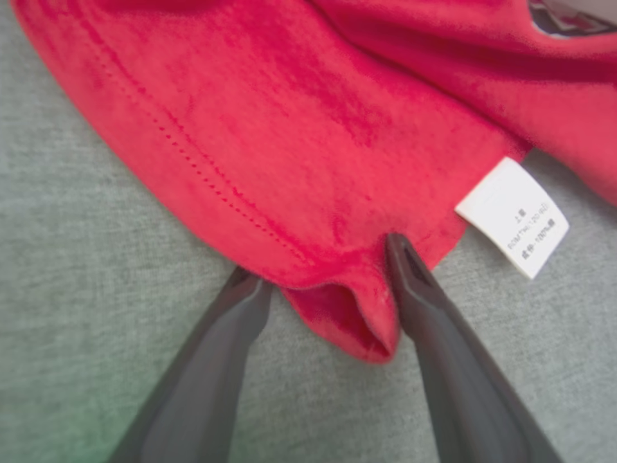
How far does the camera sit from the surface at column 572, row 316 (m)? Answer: Approx. 0.099 m.
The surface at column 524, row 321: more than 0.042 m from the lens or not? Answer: Yep.
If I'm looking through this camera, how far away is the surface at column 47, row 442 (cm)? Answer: Approx. 6.9 cm.
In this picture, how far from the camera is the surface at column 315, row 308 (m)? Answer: Approx. 0.082 m.
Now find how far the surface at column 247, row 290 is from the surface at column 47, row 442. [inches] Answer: Approx. 2.0 in.
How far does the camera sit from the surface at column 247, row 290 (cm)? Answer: Approx. 7.6 cm.
